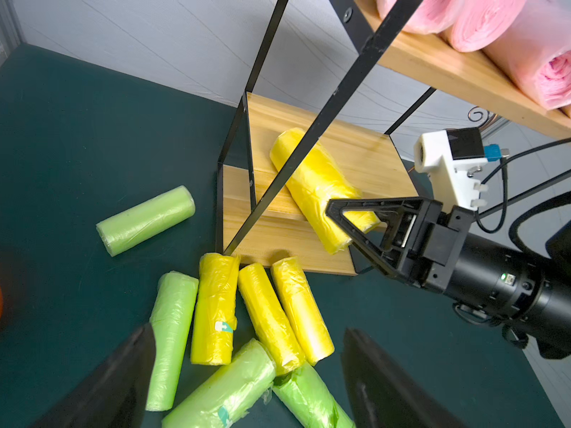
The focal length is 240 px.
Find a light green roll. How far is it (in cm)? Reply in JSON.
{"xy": [126, 229], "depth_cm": 33.2}
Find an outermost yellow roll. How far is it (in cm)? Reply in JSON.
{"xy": [299, 305], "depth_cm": 35.7}
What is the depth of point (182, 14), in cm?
48.4
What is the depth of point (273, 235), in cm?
45.1
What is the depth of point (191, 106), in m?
0.567
